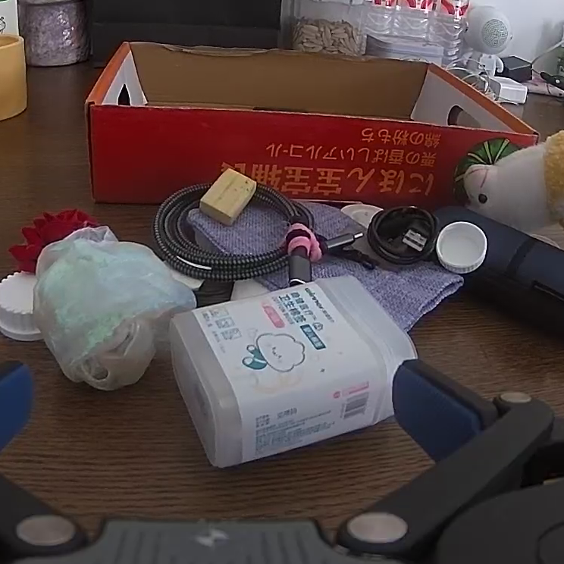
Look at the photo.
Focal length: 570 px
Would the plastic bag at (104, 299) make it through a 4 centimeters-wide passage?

Nope

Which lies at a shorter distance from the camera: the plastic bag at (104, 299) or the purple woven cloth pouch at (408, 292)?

The plastic bag

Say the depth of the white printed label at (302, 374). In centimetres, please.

19.3 centimeters

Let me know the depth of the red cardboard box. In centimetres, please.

36.4 centimeters

